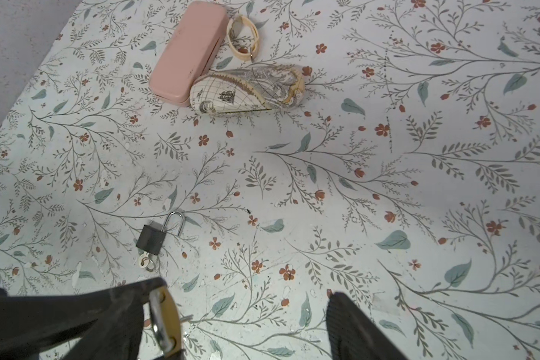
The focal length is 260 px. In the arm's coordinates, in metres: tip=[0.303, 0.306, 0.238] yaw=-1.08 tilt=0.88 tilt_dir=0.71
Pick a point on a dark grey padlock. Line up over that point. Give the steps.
Dark grey padlock: pixel (151, 238)
Spot straight below the gripper: (281, 282)
Offset right in the image ≈ -0.163 m
Offset up in the image ≈ 0.050 m
Image right, in the arm's axes = (cos(yaw), sin(yaw)) = (cos(-1.08), sin(-1.08)) = (0.471, -0.882)
Image up, in the arm's axes = (-sin(yaw), cos(yaw)) = (0.882, 0.471)
Move = offset right × image right + offset up × image up = -0.163 × (0.471, -0.882) + 0.050 × (0.882, 0.471) = (-0.033, 0.167) m
New position = tip + move = (0.303, 0.306) + (-0.033, 0.167) = (0.270, 0.473) m
Distance to move = √((-0.033)² + 0.167²) = 0.170 m
Already lined up (within 0.02 m)? 0.170 ≥ 0.02, so no
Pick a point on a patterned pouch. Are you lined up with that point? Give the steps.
Patterned pouch: pixel (248, 90)
Spot straight below the gripper: (281, 282)
Offset right in the image ≈ -0.023 m
Offset up in the image ≈ 0.218 m
Image right, in the arm's axes = (cos(yaw), sin(yaw)) = (cos(-1.08), sin(-1.08)) = (0.471, -0.882)
Image up, in the arm's axes = (-sin(yaw), cos(yaw)) = (0.882, 0.471)
Move = offset right × image right + offset up × image up = -0.023 × (0.471, -0.882) + 0.218 × (0.882, 0.471) = (0.181, 0.123) m
New position = tip + move = (0.303, 0.306) + (0.181, 0.123) = (0.484, 0.429) m
Distance to move = √(0.181² + 0.123²) = 0.219 m
Lined up (within 0.02 m)? 0.219 ≥ 0.02, so no
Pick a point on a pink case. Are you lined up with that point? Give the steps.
Pink case: pixel (187, 58)
Spot straight below the gripper: (281, 282)
Offset right in the image ≈ -0.115 m
Offset up in the image ≈ 0.290 m
Image right, in the arm's axes = (cos(yaw), sin(yaw)) = (cos(-1.08), sin(-1.08)) = (0.471, -0.882)
Image up, in the arm's axes = (-sin(yaw), cos(yaw)) = (0.882, 0.471)
Move = offset right × image right + offset up × image up = -0.115 × (0.471, -0.882) + 0.290 × (0.882, 0.471) = (0.202, 0.238) m
New position = tip + move = (0.303, 0.306) + (0.202, 0.238) = (0.505, 0.544) m
Distance to move = √(0.202² + 0.238²) = 0.312 m
Lined up (within 0.02 m)? 0.312 ≥ 0.02, so no
